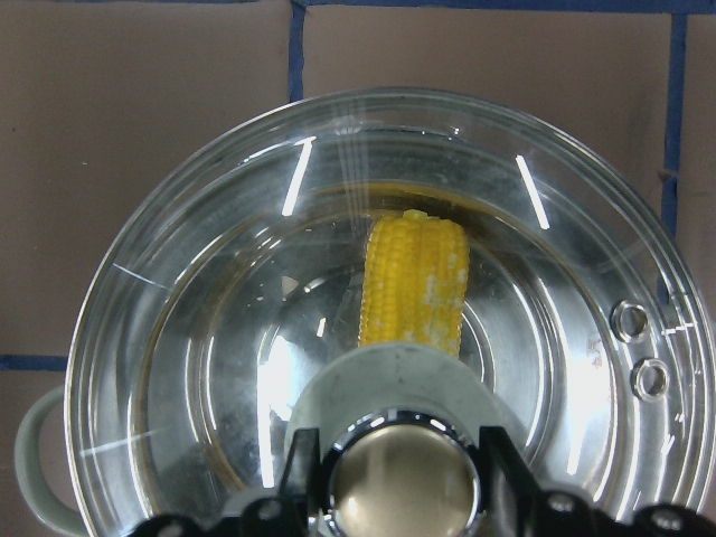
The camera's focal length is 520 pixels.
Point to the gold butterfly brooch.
I don't see the gold butterfly brooch anywhere in the frame.
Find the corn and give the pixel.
<414, 280>
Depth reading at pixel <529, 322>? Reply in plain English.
27.6 centimetres from the camera.
